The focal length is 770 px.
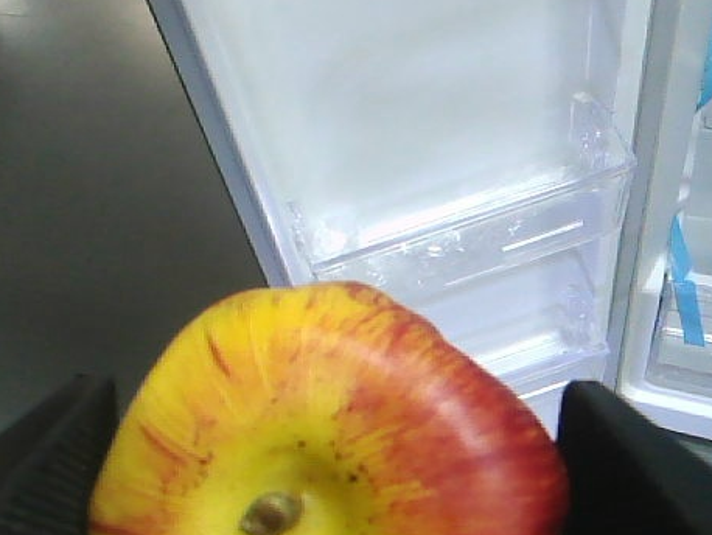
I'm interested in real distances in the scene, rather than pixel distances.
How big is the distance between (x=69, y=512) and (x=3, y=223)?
78.46 inches

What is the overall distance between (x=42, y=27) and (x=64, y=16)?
80 mm

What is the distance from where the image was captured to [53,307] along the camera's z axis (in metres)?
1.69

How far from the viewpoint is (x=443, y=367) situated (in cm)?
10.3

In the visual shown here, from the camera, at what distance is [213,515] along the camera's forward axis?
0.327ft

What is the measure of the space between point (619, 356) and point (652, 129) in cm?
38.5

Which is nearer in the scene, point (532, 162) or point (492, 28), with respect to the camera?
point (492, 28)

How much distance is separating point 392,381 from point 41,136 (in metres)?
2.22

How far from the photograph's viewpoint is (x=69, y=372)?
1528 millimetres

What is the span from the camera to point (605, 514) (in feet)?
0.32

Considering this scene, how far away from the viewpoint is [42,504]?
0.09 meters

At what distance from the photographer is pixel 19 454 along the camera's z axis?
90 millimetres

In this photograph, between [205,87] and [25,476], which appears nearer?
[25,476]

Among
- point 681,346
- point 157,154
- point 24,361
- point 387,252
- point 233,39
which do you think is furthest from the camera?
point 157,154

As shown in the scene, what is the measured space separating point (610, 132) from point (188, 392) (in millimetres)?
593

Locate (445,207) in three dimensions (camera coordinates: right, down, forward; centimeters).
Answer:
(8.1, -5.5, 70.0)

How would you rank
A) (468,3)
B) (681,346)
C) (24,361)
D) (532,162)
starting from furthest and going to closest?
1. (24,361)
2. (681,346)
3. (532,162)
4. (468,3)

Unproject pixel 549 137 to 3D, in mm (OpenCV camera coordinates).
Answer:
(171, -115, 678)

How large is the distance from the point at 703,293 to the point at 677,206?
0.388 ft

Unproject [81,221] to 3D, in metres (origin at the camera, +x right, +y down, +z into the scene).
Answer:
(-0.665, -0.112, 1.850)

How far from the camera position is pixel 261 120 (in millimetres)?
557

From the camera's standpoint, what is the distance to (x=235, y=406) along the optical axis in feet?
0.33

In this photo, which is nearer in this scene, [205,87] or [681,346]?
[205,87]
